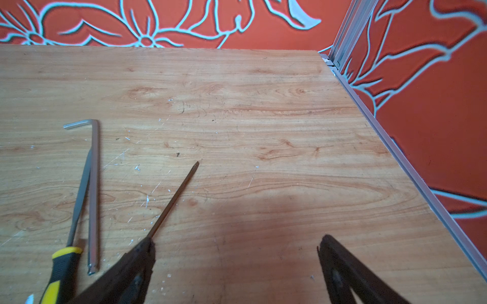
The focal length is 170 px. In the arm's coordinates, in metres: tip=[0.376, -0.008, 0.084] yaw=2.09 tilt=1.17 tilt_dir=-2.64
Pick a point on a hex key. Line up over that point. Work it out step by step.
Hex key: pixel (93, 231)
Where the gripper would land: (234, 265)
Offset right in the image ≈ -0.128 m
Offset up in the image ≈ 0.025 m
Image right, in the arm's axes = (cos(yaw), sin(yaw)) = (cos(2.09), sin(2.09)) = (-0.496, 0.868)
Image up, in the arm's axes = (-sin(yaw), cos(yaw)) = (-0.868, -0.496)
Move = offset right · image right + offset up · image up = -0.128 · (-0.496, 0.868) + 0.025 · (-0.868, -0.496) = (0.042, -0.124) m
Target = tip + move = (0.376, -0.008) + (0.042, -0.124) = (0.418, -0.132) m
Length of the move = √(0.042² + (-0.124)²) = 0.131 m
Lined up already (within 0.02 m)? 0.131 ≥ 0.02, so no
